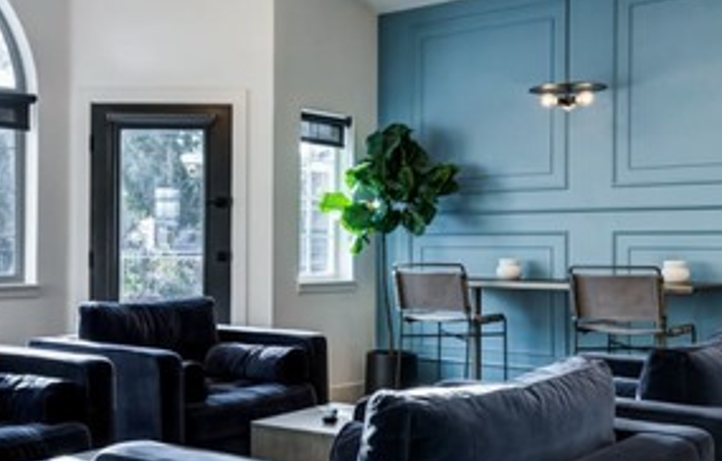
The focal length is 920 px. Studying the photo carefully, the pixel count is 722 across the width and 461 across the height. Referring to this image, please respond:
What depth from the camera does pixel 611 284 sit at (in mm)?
5020

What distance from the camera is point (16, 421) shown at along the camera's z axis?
3213 millimetres

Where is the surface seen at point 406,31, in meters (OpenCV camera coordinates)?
(0.31, -1.41, 6.74)

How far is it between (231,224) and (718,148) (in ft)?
9.37

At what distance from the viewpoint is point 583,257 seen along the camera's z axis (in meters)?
5.97

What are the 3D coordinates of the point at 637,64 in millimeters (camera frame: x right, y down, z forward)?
(1640, -989, 5842)

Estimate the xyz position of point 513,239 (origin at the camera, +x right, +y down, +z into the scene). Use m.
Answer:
(0.99, 0.07, 6.26)

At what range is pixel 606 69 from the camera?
19.5 feet

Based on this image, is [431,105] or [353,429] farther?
[431,105]

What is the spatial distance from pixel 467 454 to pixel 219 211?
4.24 meters

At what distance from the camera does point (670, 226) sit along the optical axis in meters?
5.68

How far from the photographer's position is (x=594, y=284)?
508 centimetres

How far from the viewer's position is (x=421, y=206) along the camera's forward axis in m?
6.09

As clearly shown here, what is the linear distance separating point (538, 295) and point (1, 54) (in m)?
3.66

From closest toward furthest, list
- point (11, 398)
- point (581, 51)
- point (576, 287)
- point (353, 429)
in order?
point (353, 429) < point (11, 398) < point (576, 287) < point (581, 51)

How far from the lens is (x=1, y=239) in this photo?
530cm

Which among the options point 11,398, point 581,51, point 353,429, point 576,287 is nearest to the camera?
point 353,429

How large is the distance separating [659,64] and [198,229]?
2931 mm

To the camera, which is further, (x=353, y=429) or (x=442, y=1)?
(x=442, y=1)

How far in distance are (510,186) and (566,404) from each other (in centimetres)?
443

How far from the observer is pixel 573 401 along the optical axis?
195 centimetres

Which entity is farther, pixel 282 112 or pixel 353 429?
pixel 282 112

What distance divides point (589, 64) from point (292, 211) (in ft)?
6.75
